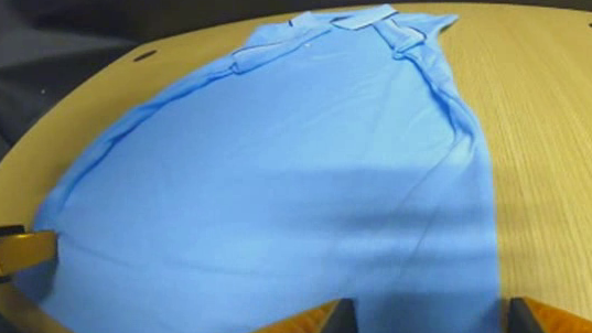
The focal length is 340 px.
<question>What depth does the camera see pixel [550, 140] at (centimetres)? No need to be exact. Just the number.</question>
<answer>20</answer>
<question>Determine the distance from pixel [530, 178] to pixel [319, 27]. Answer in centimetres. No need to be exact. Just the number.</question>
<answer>44</answer>
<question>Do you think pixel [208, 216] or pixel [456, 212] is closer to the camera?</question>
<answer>pixel [456, 212]</answer>
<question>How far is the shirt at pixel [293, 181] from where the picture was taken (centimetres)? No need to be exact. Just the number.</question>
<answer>24</answer>
